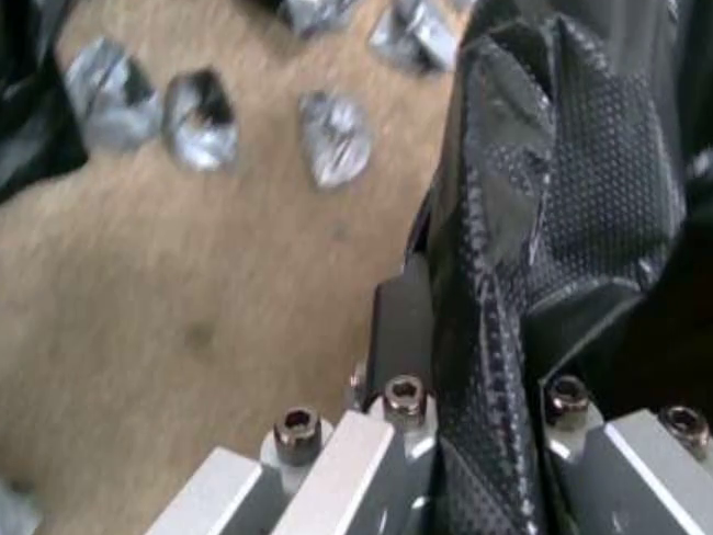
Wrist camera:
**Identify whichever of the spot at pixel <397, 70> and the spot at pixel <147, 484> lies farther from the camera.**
spot at pixel <397, 70>

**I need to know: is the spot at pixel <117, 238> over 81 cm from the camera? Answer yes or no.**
no

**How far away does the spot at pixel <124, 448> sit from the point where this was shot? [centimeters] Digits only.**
31.2

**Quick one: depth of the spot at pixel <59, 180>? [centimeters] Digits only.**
34.8

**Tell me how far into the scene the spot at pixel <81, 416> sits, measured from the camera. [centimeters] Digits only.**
31.3

